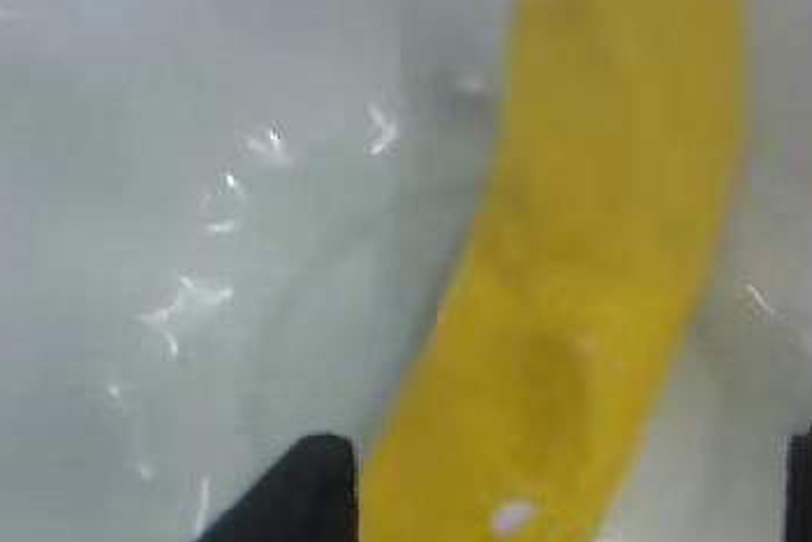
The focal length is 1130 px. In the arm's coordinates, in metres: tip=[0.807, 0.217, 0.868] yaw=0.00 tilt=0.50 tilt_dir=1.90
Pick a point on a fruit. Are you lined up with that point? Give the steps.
Fruit: at (584, 297)
Spot straight below the gripper: (634, 451)
Offset right in the image ≈ -0.006 m
Offset up in the image ≈ 0.025 m
Image right, in the arm's axes = (cos(yaw), sin(yaw)) = (cos(0.00), sin(0.00)) = (1.000, 0.000)
Image up, in the arm's axes = (-sin(yaw), cos(yaw)) = (0.000, 1.000)
Move = offset right * image right + offset up * image up = -0.006 * (1.000, 0.000) + 0.025 * (0.000, 1.000) = (-0.006, 0.025) m
Goal = tip + move = (0.807, 0.217) + (-0.006, 0.025) = (0.801, 0.242) m
Length of the move = sqrt((-0.006)^2 + 0.025^2) = 0.026 m
Lined up (within 0.02 m)? 0.026 >= 0.02, so no
